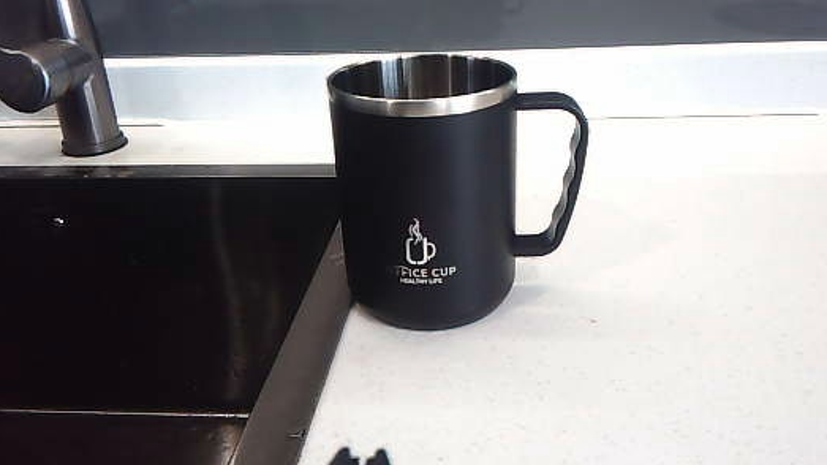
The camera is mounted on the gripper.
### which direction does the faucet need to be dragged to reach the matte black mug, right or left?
Right

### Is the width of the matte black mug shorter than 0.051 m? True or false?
False

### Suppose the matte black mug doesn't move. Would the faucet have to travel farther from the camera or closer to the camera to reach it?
Closer

